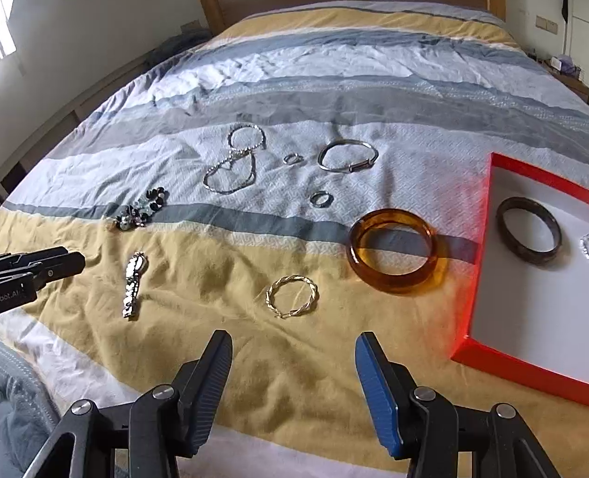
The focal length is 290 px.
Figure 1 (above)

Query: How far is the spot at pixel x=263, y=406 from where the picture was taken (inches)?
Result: 6.4 in
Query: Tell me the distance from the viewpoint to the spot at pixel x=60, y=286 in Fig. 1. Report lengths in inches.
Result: 10.5 in
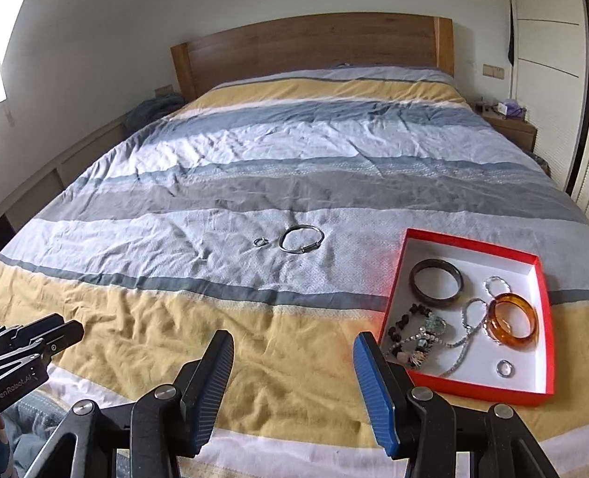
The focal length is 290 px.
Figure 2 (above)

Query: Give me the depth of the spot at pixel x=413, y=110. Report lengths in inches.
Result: 40.9 in
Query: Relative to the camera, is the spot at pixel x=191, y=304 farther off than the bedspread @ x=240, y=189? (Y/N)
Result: N
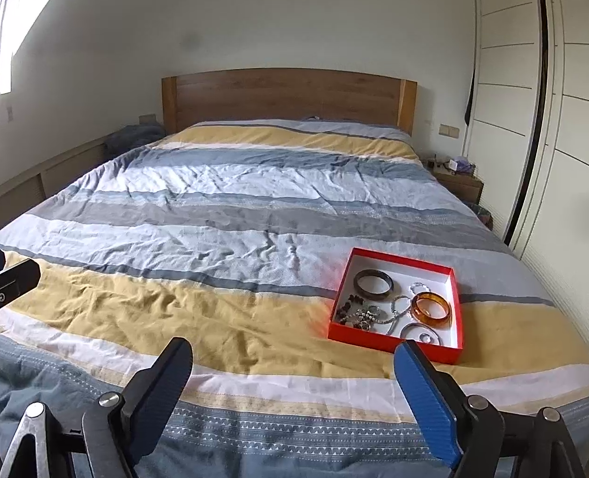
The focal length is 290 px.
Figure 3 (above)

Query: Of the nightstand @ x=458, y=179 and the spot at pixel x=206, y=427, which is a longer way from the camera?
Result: the nightstand @ x=458, y=179
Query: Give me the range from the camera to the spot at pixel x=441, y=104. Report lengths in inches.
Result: 70.8 in
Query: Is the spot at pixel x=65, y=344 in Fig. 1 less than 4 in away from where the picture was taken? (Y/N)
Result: N
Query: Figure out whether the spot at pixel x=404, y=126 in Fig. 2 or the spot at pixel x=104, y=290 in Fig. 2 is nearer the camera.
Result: the spot at pixel x=104, y=290 in Fig. 2
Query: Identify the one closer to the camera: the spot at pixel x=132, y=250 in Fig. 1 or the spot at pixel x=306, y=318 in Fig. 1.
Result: the spot at pixel x=306, y=318 in Fig. 1
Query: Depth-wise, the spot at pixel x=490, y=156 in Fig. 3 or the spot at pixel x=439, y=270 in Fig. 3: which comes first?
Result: the spot at pixel x=439, y=270 in Fig. 3
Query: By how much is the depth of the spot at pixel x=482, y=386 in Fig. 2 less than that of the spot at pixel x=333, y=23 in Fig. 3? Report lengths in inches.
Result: 55.4 in
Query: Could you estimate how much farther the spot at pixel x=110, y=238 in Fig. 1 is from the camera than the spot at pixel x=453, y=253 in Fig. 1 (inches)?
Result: 3.8 in
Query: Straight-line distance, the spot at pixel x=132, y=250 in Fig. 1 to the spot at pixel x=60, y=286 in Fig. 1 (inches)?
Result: 4.8 in
